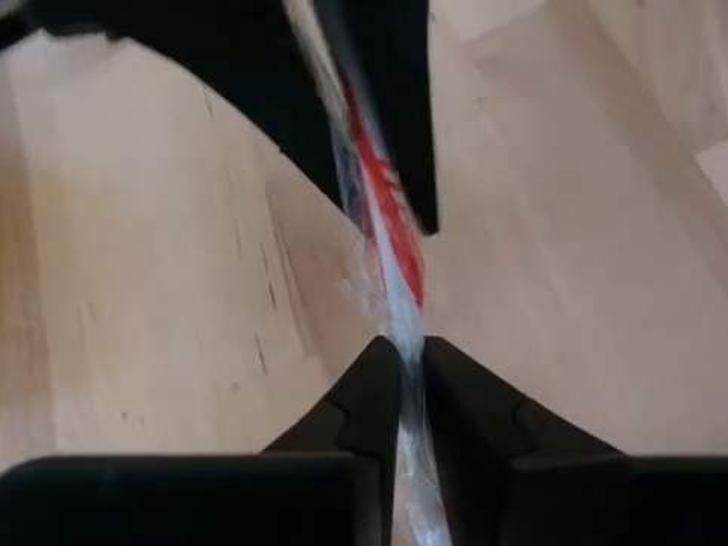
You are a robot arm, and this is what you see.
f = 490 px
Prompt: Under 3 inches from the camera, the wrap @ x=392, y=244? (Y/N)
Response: N

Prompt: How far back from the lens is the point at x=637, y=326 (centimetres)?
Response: 14.7 centimetres

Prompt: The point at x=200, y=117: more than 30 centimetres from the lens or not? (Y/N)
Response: N

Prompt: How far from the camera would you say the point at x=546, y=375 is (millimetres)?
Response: 150 millimetres

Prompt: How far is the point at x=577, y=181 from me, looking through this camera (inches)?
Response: 6.5 inches

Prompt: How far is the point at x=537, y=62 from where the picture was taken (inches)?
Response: 7.1 inches

